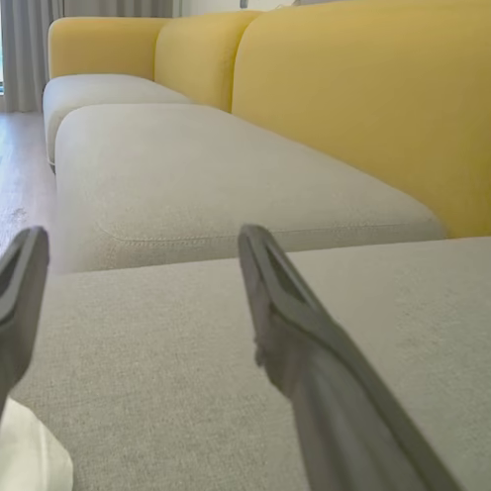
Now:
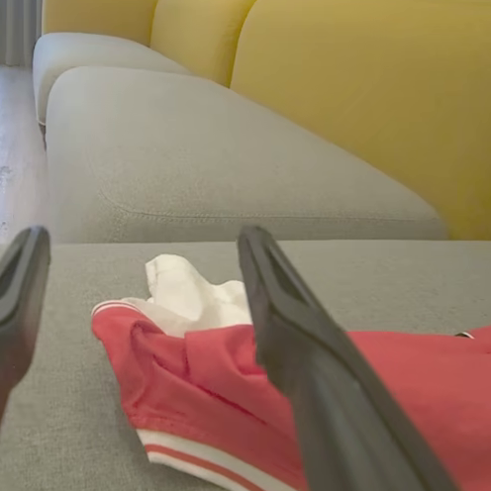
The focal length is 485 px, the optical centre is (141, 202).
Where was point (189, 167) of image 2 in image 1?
[180, 192]
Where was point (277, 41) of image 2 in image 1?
[270, 62]
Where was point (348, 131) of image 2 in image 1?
[344, 142]
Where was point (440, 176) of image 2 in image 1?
[434, 178]
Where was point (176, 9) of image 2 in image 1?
[175, 42]
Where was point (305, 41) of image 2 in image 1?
[295, 59]
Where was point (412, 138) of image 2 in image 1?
[404, 143]
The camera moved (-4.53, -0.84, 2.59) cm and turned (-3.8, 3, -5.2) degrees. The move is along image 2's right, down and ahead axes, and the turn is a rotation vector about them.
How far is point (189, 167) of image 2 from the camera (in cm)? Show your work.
Match in image 1: (180, 192)
Lens distortion: small
Without the rotation = (180, 192) rotated by (3.8, -3, 5.2) degrees = (157, 162)
Parallax in x = 157 - 189 = -32 px
Pixels from centre = 157 - 141 = 16 px
Depth = (focal length * move right - pixels from centre * move ahead) / parallax = (485 * (-4.53) - 16 * 2.59) / (-32) = (-2197.05 - 41.44) / (-32) = -2238.49 / (-32) = 70.0 cm
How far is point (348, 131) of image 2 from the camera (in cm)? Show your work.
Match in image 1: (344, 142)
Lens distortion: small
Without the rotation = (344, 142) rotated by (3.8, -3, 5.2) degrees = (322, 128)
Parallax in x = 322 - 348 = -26 px
Pixels from centre = 322 - 141 = 181 px
Depth = (focal length * move right - pixels from centre * move ahead) / parallax = (485 * (-4.53) - 181 * 2.59) / (-26) = (-2197.05 - 468.79) / (-26) = -2665.84 / (-26) = 102.5 cm
